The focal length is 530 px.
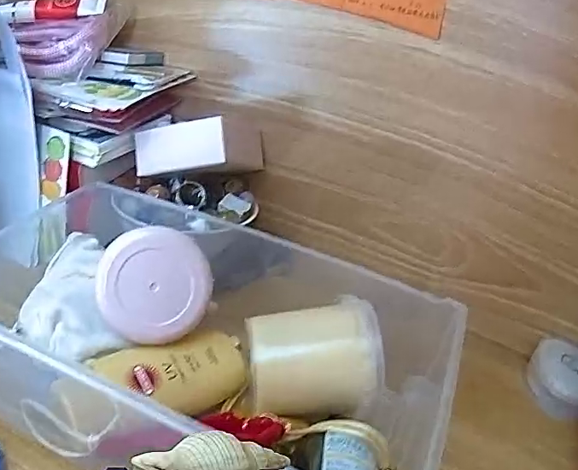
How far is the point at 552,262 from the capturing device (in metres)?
0.370

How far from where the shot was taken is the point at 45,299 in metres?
0.274

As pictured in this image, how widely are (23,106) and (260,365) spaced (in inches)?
9.20

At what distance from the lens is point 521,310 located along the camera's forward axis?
0.390 meters

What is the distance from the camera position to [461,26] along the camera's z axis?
0.337 metres

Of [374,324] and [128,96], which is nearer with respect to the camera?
[374,324]

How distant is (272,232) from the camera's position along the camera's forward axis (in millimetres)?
440

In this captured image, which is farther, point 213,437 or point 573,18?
point 573,18

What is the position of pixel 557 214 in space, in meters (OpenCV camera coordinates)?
(0.200, -0.025, 0.358)

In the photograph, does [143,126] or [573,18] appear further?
[143,126]

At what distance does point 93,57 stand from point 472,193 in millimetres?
288

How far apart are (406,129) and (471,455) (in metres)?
0.226

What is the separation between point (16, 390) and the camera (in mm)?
215

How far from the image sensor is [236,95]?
1.349ft

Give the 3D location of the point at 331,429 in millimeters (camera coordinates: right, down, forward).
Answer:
(21, 86, 225)

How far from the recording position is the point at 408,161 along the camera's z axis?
385 mm

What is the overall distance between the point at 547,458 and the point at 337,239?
23.0cm
